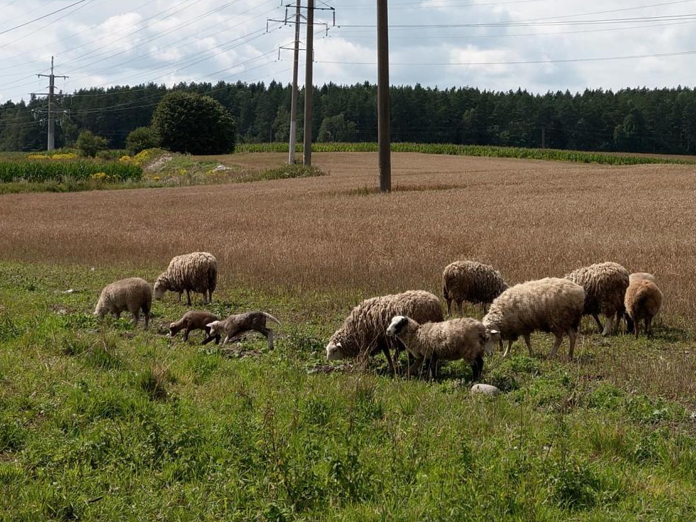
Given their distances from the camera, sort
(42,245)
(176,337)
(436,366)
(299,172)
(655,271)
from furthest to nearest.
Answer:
1. (299,172)
2. (42,245)
3. (655,271)
4. (176,337)
5. (436,366)

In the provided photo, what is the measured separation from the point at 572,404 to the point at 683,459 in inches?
76.4

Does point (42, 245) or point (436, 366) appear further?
point (42, 245)

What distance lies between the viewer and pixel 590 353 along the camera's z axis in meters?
11.3

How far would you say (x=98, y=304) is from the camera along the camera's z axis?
14157mm

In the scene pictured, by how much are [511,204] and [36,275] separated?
19.0 metres

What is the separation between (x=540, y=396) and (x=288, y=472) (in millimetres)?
3625

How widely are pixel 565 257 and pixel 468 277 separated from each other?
4650mm

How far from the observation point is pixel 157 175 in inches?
3053

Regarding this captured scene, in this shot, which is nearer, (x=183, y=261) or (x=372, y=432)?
(x=372, y=432)

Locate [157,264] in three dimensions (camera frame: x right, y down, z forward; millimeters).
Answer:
(-4973, 102, 20924)

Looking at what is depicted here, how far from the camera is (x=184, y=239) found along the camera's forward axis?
2468 centimetres

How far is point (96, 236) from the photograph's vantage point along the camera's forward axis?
26.9 metres

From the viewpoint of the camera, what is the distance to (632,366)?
33.3 feet

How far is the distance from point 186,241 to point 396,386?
637 inches

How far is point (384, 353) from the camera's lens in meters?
12.4

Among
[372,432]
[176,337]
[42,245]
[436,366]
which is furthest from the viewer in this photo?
[42,245]

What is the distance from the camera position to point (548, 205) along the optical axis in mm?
30555

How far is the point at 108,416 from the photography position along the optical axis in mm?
8030

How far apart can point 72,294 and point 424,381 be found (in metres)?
9.69

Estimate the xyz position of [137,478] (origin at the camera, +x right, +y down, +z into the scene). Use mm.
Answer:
(-1722, 1784, 6572)

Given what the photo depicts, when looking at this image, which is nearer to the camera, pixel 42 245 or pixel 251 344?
pixel 251 344

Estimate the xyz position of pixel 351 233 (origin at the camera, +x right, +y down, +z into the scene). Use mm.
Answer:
(131, -868, 25034)
